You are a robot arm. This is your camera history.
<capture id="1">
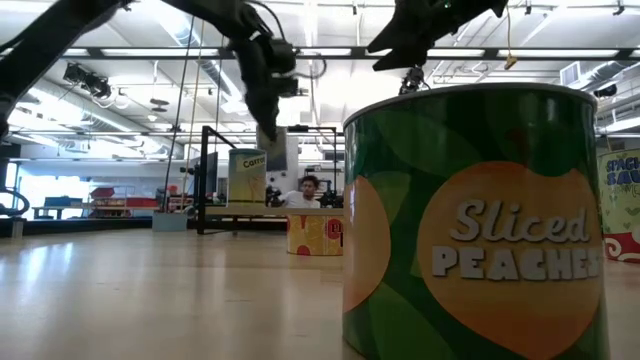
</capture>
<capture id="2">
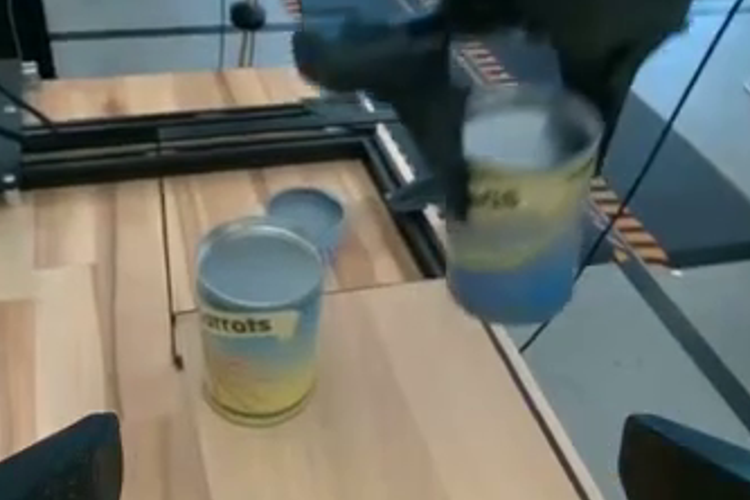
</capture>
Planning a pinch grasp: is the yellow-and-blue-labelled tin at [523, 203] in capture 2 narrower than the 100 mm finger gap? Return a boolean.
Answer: true
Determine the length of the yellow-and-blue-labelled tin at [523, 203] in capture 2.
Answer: about 118 mm
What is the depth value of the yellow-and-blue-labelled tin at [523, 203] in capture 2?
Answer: about 333 mm
